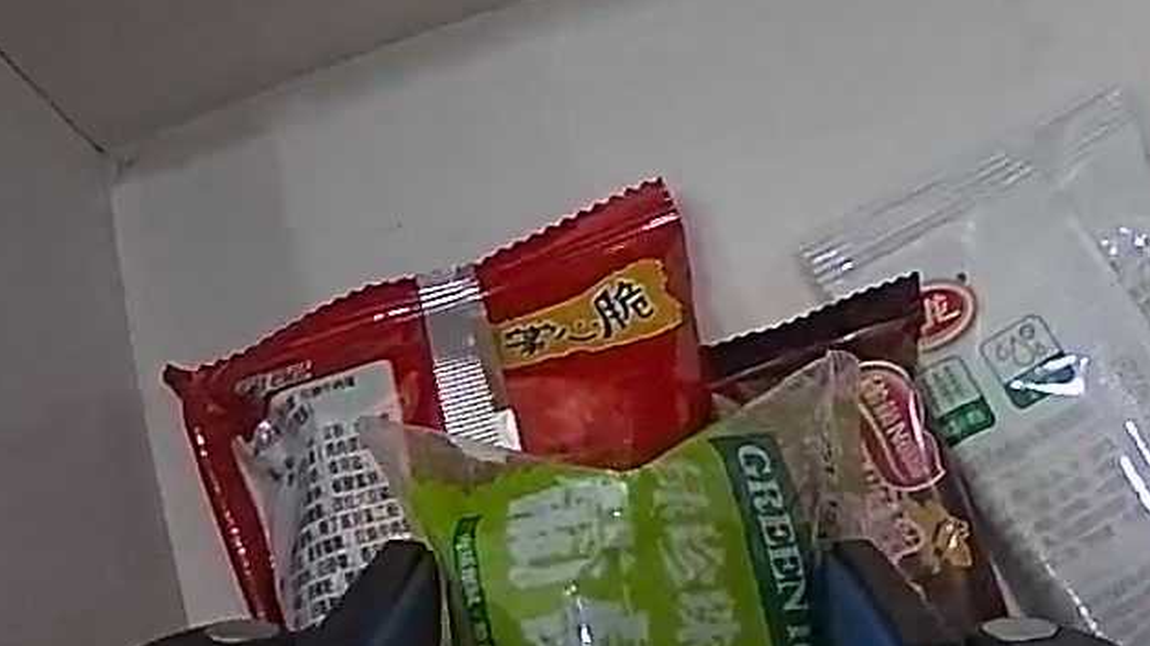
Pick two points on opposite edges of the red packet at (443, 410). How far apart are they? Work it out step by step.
Real size ~ 8.4 cm
Edges: (211, 507), (693, 306)
Size in the image = sqrt((693 - 211)**2 + (507 - 306)**2) = 522 px
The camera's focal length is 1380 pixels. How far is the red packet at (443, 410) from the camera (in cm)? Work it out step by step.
Distance from the camera = focal length * real size / size in the image = 1380 * 8.4 / 522 = 22.2 cm
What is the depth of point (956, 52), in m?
0.241
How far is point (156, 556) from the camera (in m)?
0.210
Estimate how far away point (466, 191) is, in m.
0.239
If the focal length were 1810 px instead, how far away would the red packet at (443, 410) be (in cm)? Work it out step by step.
Distance from the camera = focal length * real size / size in the image = 1810 * 8.4 / 522 = 29.1 cm
